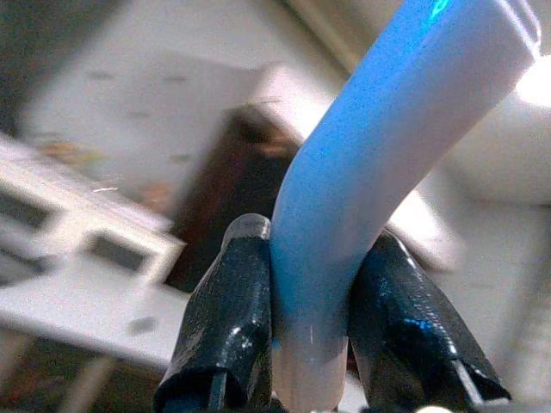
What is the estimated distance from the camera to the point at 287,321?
77mm

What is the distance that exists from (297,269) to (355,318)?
0.017 m

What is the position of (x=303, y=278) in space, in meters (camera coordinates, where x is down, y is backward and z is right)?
(0.015, -0.071, 0.006)

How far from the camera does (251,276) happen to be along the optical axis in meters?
0.065

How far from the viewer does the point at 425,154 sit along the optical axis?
61mm

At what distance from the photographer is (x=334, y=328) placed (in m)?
0.077

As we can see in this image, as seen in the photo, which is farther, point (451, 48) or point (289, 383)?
point (289, 383)

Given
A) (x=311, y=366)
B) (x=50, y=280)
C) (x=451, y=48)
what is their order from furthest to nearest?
(x=50, y=280)
(x=311, y=366)
(x=451, y=48)

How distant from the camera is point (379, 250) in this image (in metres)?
0.070

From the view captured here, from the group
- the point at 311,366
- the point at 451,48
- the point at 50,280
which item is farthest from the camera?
the point at 50,280

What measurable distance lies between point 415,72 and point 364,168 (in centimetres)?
1.8

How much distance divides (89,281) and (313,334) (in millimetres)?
924

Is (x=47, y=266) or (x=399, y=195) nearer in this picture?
(x=399, y=195)

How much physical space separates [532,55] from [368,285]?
0.050 meters

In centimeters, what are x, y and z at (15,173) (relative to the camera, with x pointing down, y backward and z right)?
(-7.9, -90.7, -68.1)

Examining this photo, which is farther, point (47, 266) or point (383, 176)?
point (47, 266)

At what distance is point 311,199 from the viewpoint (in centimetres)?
6.6

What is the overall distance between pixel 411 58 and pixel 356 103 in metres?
0.011

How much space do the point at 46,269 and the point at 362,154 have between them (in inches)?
37.47

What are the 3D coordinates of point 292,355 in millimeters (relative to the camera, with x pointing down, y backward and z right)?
(36, -81, 4)

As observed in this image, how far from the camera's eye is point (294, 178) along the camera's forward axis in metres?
0.069

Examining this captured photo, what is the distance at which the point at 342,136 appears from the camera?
2.47 inches

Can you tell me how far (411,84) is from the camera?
0.191ft
